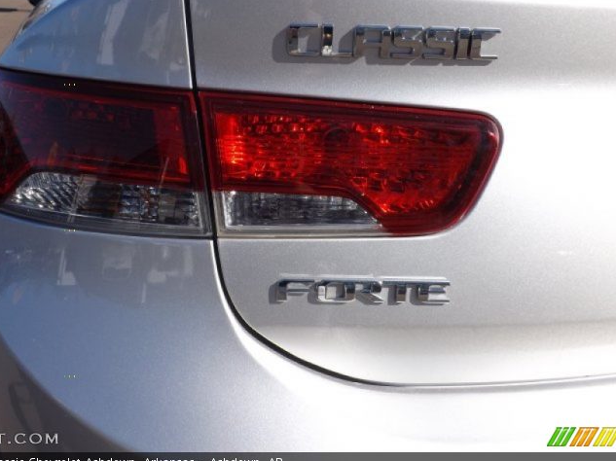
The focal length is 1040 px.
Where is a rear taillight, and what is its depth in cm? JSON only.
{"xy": [246, 159], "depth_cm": 78.0}
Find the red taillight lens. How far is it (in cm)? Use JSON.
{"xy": [344, 162], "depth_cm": 77.9}
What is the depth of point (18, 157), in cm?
83.5
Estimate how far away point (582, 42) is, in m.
0.764
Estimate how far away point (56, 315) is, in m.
0.791
